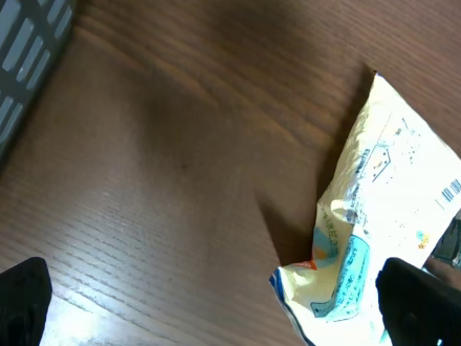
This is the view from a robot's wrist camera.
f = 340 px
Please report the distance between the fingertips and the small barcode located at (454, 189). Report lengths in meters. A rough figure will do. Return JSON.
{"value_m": 0.26}
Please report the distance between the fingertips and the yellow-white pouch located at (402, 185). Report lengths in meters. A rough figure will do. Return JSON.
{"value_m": 0.21}
